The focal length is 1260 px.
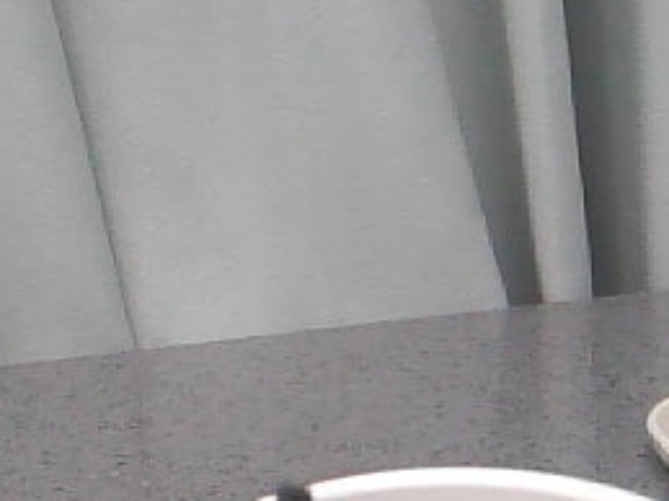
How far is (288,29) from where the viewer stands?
0.612 metres

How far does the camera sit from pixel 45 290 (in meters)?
0.630

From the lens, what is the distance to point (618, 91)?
65.8 cm

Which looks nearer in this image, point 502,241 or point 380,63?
point 380,63

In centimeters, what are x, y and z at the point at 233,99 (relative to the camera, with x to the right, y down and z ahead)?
(-5.0, -7.5, 62.6)

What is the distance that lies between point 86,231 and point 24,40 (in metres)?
0.097

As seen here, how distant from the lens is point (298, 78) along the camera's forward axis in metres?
0.617

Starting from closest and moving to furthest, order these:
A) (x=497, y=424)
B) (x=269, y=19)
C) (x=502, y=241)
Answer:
(x=497, y=424), (x=269, y=19), (x=502, y=241)

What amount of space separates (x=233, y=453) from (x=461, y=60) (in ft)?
0.820

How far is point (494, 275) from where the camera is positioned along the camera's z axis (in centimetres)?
65.4

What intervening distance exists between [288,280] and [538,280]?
130 mm

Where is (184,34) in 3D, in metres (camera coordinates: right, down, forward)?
(-0.074, -0.106, 0.625)

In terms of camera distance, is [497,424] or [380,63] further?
[380,63]

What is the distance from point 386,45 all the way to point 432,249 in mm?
104

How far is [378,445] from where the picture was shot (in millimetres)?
480

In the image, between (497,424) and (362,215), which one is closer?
(497,424)

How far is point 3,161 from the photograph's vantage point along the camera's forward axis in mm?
607

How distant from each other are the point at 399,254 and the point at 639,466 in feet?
0.741

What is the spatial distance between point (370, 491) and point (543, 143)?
0.434m

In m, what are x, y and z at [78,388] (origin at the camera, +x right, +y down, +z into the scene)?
(-0.120, 0.065, 0.588)

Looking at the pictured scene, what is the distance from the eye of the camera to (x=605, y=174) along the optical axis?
67.0 centimetres

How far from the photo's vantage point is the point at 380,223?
0.636 m

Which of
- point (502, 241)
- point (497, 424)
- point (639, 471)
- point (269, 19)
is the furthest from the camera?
point (502, 241)
